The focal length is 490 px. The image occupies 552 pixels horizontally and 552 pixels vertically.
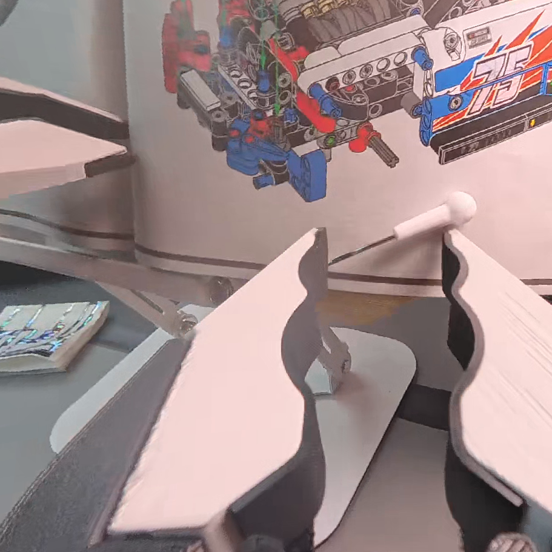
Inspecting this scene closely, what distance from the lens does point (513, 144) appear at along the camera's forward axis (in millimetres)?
140

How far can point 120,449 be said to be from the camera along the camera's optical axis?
79 millimetres

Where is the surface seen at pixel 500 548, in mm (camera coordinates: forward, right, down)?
(54, 27, 33)

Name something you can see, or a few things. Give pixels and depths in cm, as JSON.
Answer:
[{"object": "book stand", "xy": [360, 380], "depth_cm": 34.1}, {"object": "small sticker sheet", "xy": [27, 340], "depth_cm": 47.2}]

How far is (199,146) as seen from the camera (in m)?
0.17

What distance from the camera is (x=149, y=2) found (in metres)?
0.17

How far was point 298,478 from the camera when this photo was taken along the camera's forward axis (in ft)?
0.23

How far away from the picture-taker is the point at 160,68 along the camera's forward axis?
16.7 centimetres

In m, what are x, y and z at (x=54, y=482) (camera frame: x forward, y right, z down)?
(0.076, -0.029, 0.028)

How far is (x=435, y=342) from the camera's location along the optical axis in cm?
35.5

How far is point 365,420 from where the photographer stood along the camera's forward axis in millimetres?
313
